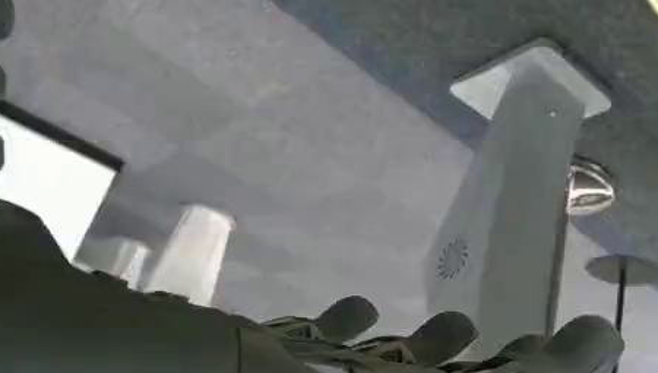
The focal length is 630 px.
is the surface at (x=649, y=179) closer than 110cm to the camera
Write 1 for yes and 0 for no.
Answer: 0
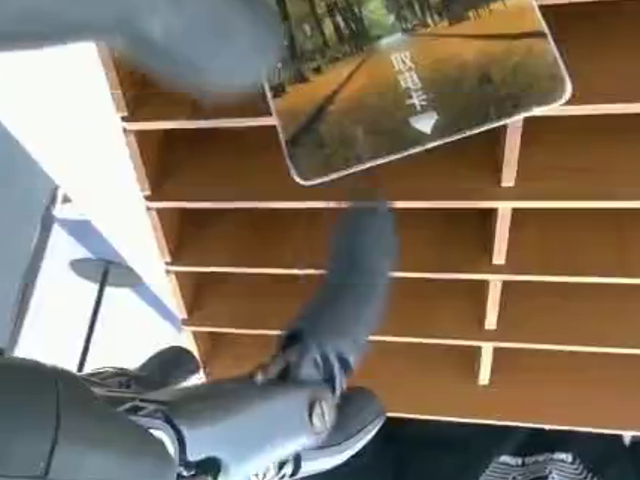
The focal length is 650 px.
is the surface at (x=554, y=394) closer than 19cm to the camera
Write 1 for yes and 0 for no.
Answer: 0
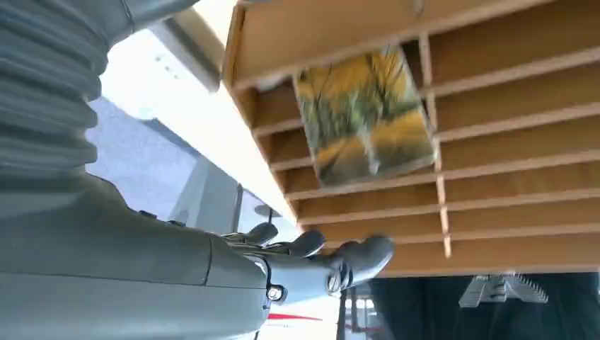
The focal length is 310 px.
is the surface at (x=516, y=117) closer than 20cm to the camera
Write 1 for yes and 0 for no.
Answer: 1
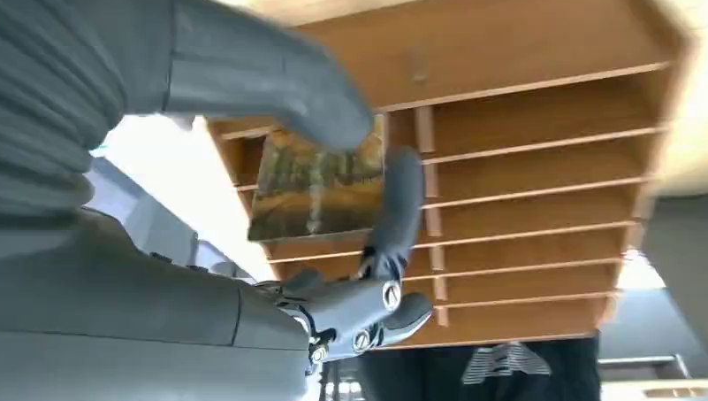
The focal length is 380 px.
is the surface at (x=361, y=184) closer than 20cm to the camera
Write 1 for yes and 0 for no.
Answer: 1
